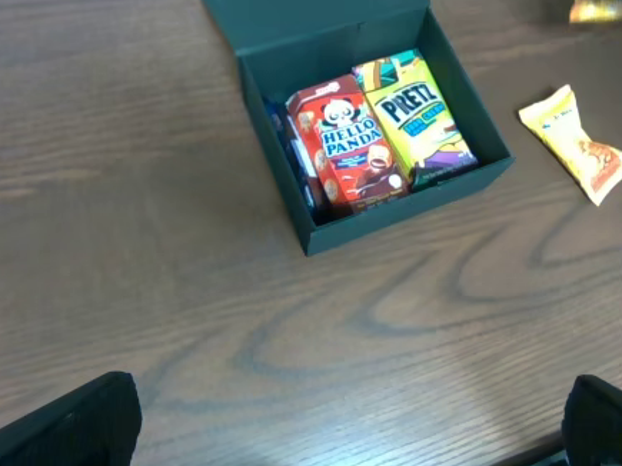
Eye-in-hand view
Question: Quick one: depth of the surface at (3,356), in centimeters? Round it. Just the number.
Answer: 42

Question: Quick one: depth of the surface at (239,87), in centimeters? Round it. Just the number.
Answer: 50

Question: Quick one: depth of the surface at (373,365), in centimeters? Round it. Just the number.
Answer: 42

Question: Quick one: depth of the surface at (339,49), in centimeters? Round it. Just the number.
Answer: 46

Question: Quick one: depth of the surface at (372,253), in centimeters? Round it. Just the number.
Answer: 45

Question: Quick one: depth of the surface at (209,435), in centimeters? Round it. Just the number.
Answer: 40

